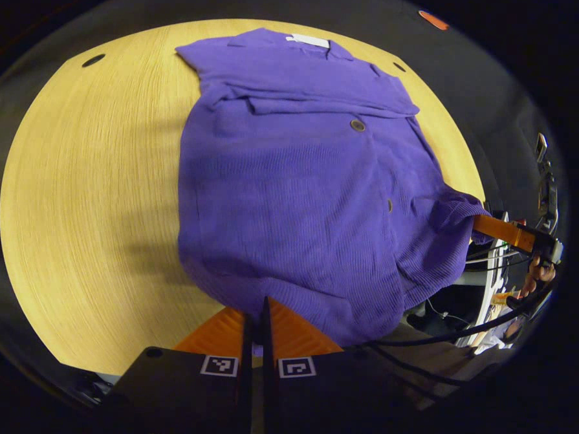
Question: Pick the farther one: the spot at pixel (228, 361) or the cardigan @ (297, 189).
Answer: The cardigan @ (297, 189)

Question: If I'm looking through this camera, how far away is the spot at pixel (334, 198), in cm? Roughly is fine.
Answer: 23 centimetres

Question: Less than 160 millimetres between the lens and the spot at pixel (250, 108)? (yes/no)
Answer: No

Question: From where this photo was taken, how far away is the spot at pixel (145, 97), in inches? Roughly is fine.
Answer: 7 inches

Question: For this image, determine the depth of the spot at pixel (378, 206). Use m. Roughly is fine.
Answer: 0.24 metres

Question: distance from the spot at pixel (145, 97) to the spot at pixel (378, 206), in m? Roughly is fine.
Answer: 0.35 metres

